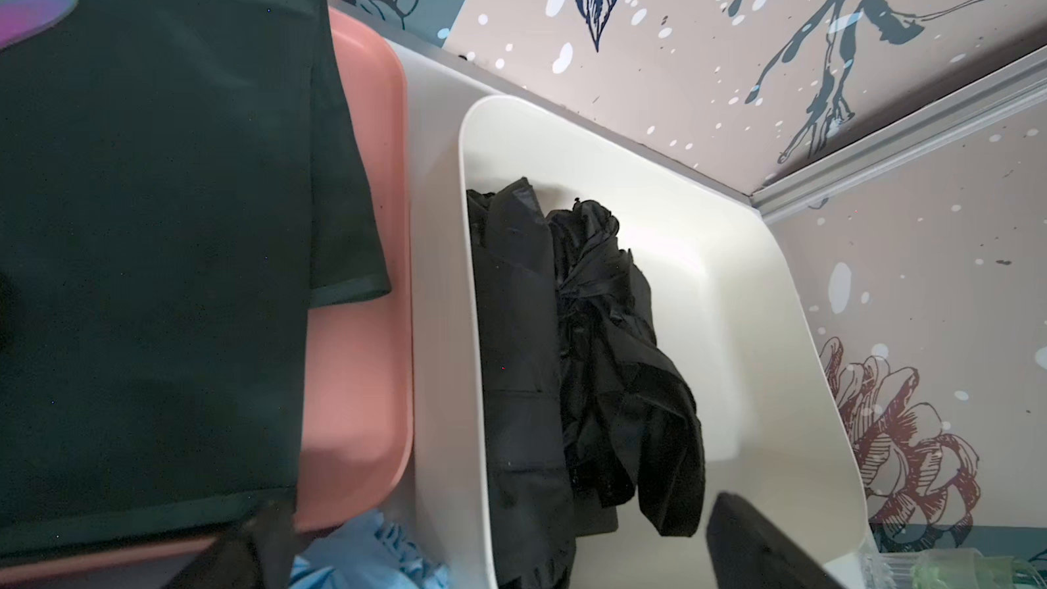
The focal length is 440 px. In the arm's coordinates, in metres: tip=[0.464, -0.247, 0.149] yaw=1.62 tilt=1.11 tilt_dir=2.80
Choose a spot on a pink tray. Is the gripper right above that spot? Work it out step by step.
Pink tray: at (357, 357)
Where the gripper would land: (320, 522)
Error right in the image ≈ 0.006 m
Error up in the image ≈ 0.067 m
Image right, in the arm's axes = (cos(yaw), sin(yaw)) = (cos(1.62), sin(1.62)) = (-0.049, 0.999)
Image up, in the arm's axes = (-sin(yaw), cos(yaw)) = (-0.999, -0.049)
Move = error right × image right + error up × image up = 0.006 × (-0.049, 0.999) + 0.067 × (-0.999, -0.049) = (-0.067, 0.003) m
New position = tip + move = (0.464, -0.247) + (-0.067, 0.003) = (0.397, -0.244) m
Length of the move = √((-0.067)² + 0.003²) = 0.067 m
Lined up (within 0.02 m)? 0.067 ≥ 0.02, so no
